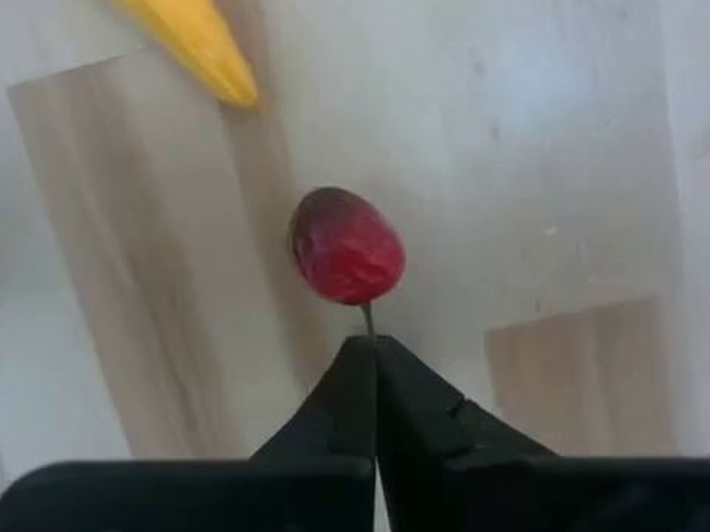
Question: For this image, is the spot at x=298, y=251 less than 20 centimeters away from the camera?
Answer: Yes.

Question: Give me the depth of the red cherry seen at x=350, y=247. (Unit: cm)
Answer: Looks like 8.9 centimeters.

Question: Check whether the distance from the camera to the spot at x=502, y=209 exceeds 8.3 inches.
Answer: No.

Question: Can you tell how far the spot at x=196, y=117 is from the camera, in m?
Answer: 0.097 meters, roughly.

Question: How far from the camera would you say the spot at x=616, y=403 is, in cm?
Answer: It's 11.2 centimeters away.

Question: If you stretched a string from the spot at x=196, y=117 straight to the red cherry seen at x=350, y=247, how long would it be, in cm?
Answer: It's about 4.1 centimeters.

